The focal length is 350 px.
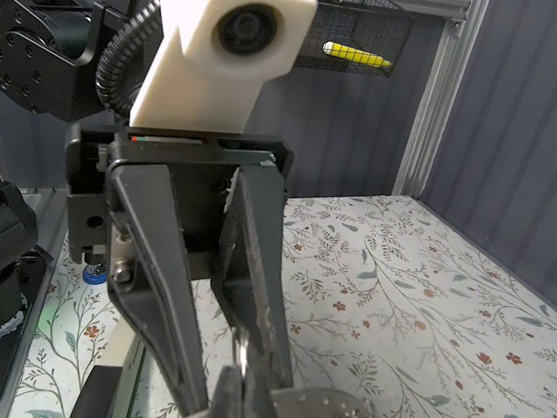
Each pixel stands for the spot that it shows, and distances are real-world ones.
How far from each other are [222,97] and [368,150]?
710mm

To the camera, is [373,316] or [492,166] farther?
[492,166]

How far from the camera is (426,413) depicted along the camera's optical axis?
394 mm

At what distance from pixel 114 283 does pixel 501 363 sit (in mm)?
490

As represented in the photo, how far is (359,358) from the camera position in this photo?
0.435m

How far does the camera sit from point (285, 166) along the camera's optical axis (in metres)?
0.180

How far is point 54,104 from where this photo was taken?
19.9cm

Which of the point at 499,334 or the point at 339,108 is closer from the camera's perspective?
the point at 499,334

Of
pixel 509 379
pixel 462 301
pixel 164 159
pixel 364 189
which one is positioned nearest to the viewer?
pixel 164 159

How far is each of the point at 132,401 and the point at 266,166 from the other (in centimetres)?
29.8

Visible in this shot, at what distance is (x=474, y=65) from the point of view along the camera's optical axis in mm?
717

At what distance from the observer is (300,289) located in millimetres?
516

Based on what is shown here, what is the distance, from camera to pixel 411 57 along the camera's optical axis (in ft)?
2.409

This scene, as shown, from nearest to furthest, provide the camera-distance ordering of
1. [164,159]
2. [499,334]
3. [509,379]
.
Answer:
[164,159] → [509,379] → [499,334]

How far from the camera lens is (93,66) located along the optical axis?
197 millimetres

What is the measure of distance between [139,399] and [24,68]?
0.958 ft

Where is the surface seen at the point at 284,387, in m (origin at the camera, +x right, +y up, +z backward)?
(0.001, -0.051, -0.114)

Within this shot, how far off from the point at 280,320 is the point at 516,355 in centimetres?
48.6

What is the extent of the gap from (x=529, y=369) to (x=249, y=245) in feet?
1.596

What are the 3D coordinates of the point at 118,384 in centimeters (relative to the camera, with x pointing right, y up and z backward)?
(-13.7, -13.8, -29.7)

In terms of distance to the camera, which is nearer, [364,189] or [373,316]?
[373,316]

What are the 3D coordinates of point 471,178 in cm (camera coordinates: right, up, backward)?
(37.8, 6.0, -74.6)

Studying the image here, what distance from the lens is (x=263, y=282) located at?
0.128m
